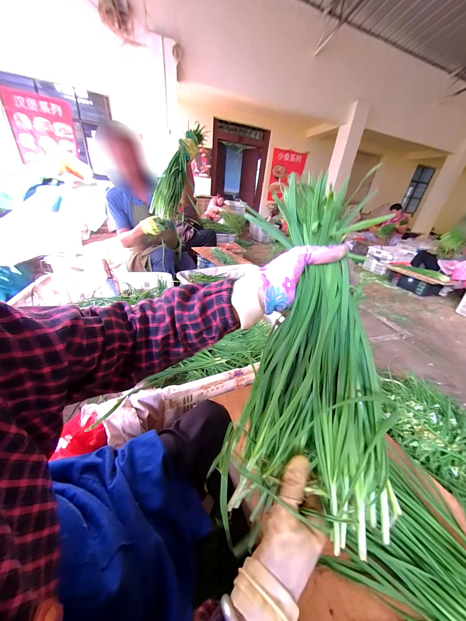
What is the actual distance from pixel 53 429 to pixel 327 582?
52.5 centimetres

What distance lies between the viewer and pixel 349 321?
0.782 feet

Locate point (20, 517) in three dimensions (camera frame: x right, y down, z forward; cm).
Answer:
(-17.8, 17.3, 17.2)

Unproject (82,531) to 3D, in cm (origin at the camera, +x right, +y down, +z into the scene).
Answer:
(-19.3, 28.3, 26.4)

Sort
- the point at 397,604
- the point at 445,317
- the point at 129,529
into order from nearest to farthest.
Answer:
the point at 129,529 → the point at 397,604 → the point at 445,317

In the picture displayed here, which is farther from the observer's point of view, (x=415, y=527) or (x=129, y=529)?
(x=415, y=527)

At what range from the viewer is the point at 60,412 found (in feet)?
0.758

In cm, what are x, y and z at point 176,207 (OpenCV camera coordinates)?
(-28.2, -51.1, 102.1)

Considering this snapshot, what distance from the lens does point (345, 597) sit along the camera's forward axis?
0.352 metres

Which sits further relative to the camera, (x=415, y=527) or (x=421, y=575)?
(x=415, y=527)

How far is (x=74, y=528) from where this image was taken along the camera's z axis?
0.263 meters

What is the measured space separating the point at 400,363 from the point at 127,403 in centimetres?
146.4

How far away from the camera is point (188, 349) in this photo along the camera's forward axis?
31.7 cm

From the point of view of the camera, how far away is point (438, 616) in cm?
32.7

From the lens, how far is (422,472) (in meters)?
0.525

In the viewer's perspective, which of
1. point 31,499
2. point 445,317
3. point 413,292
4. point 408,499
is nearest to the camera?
point 31,499

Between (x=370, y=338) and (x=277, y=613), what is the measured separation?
1575mm

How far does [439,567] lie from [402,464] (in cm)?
19.1

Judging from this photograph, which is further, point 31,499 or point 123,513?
point 123,513

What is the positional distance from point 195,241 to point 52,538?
1994 mm

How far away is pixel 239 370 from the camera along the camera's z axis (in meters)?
0.640

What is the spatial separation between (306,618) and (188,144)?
1380mm

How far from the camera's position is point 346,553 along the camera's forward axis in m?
0.393
